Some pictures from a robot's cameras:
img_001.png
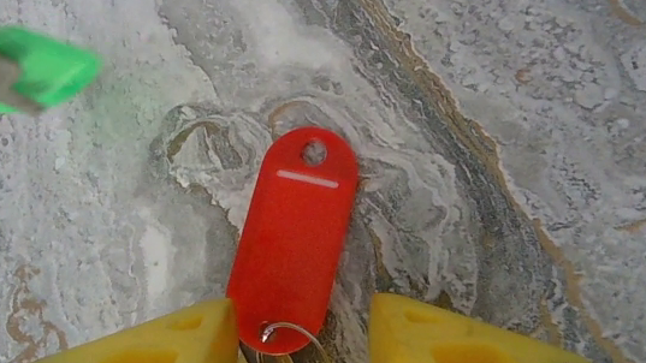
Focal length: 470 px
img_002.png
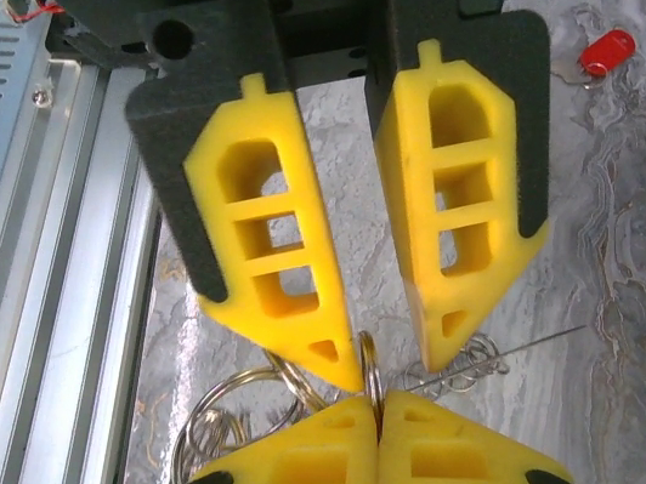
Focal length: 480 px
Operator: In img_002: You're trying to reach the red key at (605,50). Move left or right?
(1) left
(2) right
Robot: (2)
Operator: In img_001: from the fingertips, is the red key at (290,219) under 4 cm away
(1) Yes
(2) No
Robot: (1)
